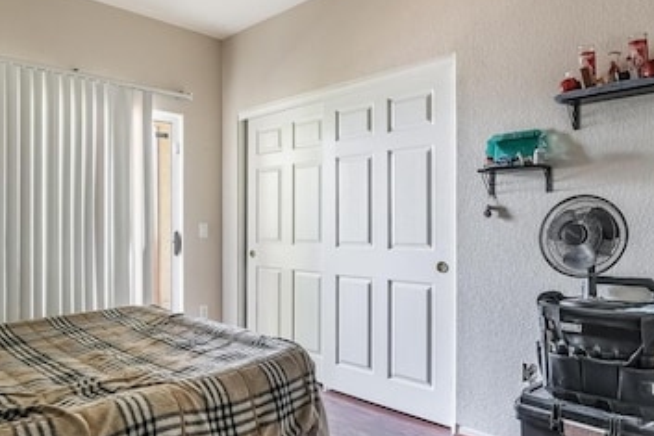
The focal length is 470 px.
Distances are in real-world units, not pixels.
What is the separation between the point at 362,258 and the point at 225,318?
4.90ft

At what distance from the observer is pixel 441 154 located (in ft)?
9.51

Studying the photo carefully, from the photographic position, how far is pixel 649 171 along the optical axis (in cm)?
231

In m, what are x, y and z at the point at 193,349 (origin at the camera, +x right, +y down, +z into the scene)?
(-0.64, 0.61, 2.11)

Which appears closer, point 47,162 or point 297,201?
point 47,162

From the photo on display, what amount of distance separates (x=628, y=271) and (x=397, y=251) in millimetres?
1138

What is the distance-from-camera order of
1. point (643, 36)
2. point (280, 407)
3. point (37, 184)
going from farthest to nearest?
point (37, 184), point (643, 36), point (280, 407)

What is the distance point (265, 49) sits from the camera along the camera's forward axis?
3.74m

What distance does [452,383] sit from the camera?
2822 millimetres

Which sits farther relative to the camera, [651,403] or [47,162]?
[47,162]

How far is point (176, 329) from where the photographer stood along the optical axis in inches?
97.3

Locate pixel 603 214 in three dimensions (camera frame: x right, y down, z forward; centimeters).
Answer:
(113, -1, 228)

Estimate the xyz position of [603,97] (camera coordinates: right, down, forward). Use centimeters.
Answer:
(117, -53, 236)

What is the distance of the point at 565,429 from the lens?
2.11m

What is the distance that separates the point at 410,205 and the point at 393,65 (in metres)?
0.87

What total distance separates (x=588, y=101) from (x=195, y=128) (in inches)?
106

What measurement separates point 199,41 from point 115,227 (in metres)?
1.77

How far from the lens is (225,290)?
4.04 meters

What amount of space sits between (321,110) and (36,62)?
6.49 ft

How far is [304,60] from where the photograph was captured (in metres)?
3.51

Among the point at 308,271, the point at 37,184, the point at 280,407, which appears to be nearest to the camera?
the point at 280,407

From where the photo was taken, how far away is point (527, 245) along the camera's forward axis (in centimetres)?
259

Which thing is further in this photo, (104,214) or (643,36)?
(104,214)
